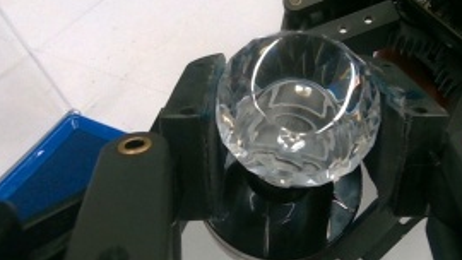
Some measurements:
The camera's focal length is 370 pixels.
<question>What is the distance between the camera and the faceted crystal knob at pixel (298, 117)?</question>
<answer>It's roughly 0.081 m from the lens.</answer>
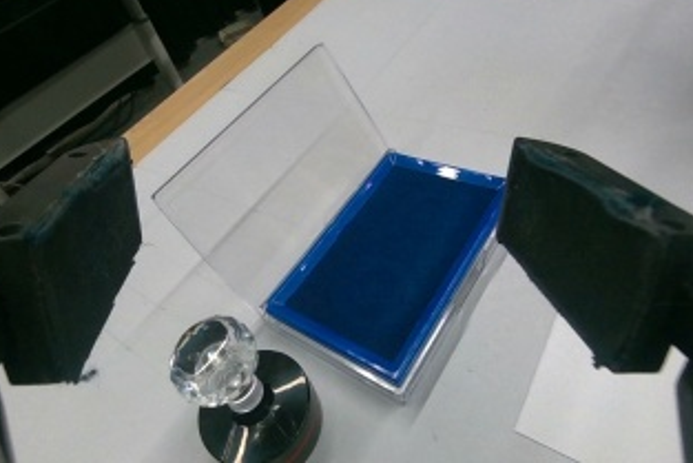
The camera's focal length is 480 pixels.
<question>What is the distance between the camera and the blue tray at pixel (364, 295)?</question>
<answer>It's roughly 0.244 m from the lens.</answer>
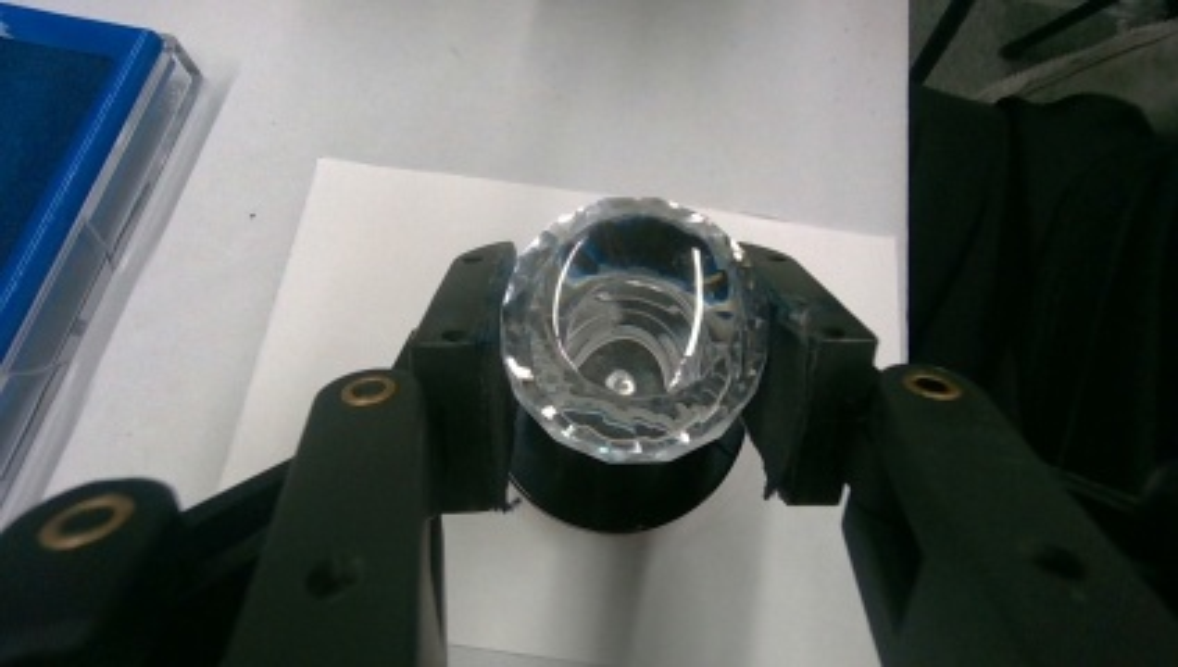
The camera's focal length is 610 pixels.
<question>What is the distance between the camera and the small white paper sheet at pixel (720, 590)?</question>
<answer>It's roughly 0.126 m from the lens.</answer>
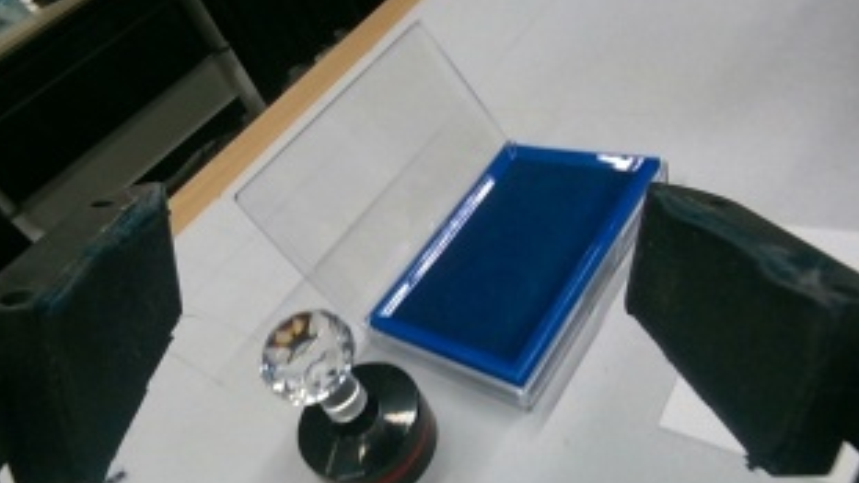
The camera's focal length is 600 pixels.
<question>What is the distance between the camera and the faceted crystal knob at pixel (310, 346)?</question>
<answer>It's roughly 0.204 m from the lens.</answer>
